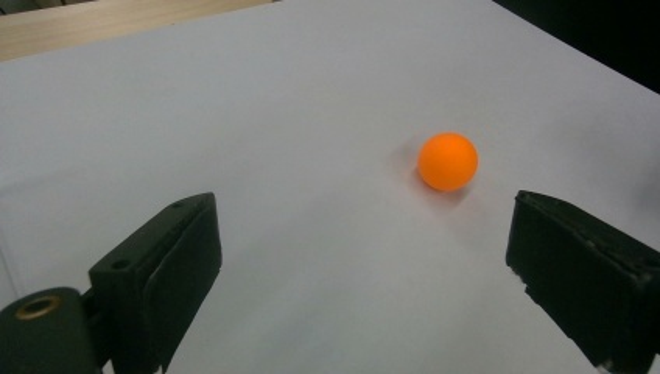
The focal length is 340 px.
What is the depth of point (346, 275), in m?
0.196
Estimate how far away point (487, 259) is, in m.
0.219
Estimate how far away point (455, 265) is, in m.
0.212
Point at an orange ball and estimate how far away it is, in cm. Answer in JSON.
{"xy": [447, 161], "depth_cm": 22.0}
